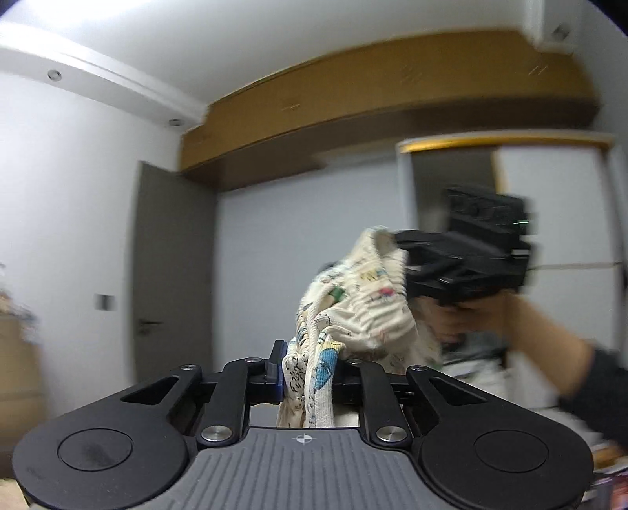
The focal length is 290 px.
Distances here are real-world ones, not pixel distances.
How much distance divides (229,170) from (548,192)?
77.41 inches

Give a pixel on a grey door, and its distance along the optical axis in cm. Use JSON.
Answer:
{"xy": [173, 275], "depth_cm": 199.6}

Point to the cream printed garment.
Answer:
(353,314)

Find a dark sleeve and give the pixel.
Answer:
[597, 392]

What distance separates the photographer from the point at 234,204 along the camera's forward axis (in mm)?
2389

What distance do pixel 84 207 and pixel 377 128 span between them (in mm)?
1749

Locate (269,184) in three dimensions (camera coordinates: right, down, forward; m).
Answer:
(-0.290, -0.751, 2.237)

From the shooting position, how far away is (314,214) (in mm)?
2043

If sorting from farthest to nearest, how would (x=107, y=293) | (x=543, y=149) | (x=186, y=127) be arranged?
1. (x=186, y=127)
2. (x=107, y=293)
3. (x=543, y=149)

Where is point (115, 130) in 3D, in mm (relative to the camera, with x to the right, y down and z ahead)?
(-1289, -1012, 1506)

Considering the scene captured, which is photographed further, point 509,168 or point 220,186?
point 220,186

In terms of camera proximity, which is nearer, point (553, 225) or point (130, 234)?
point (553, 225)

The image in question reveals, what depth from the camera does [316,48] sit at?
4.324 ft

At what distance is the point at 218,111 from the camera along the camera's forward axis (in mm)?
1831

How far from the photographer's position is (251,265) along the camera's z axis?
227.8 cm

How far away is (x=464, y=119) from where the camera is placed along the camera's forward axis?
1150 millimetres

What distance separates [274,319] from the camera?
2161mm

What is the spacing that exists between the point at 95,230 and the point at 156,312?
710 millimetres

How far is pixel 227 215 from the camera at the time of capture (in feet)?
7.95

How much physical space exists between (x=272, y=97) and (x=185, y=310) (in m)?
1.61
